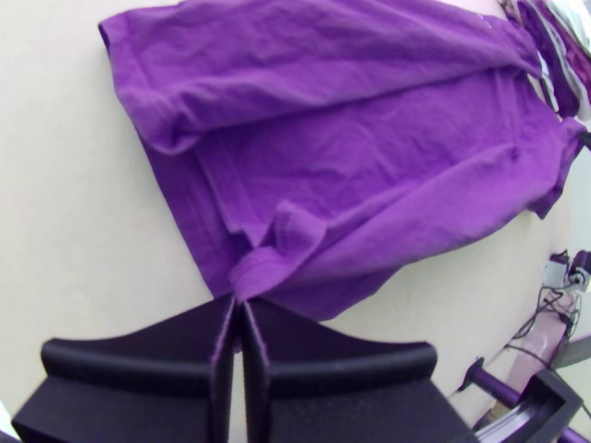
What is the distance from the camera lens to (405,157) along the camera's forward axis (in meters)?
0.220

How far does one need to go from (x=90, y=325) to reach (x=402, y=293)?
271mm

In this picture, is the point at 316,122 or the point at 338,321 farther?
the point at 338,321

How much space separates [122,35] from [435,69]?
0.263 m

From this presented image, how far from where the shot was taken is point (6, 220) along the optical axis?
12.5 cm

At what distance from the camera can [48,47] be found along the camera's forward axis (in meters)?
0.121

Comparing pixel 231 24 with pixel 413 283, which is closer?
pixel 231 24

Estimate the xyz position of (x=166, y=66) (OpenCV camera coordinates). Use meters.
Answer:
(-0.069, -0.090, 0.131)

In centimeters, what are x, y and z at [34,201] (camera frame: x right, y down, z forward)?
(-17.9, -1.6, 13.4)

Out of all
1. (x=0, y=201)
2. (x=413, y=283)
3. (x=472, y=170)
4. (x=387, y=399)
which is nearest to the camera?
(x=387, y=399)

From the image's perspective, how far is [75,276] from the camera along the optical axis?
151 mm

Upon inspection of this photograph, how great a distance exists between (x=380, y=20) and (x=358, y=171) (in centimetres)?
13.6

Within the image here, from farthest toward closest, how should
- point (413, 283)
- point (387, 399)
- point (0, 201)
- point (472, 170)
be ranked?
1. point (413, 283)
2. point (472, 170)
3. point (0, 201)
4. point (387, 399)

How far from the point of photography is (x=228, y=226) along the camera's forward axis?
17.8cm

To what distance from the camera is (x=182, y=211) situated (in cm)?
17.3

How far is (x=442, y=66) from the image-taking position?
226 millimetres

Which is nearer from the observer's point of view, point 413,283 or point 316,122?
point 316,122

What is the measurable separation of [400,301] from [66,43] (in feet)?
1.194

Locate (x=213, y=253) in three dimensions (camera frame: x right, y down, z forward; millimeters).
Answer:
(-54, 22, 182)

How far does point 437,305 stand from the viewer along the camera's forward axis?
28.0 centimetres

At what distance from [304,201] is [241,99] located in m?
0.080

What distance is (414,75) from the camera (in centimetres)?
21.3

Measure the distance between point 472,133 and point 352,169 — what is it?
0.578ft
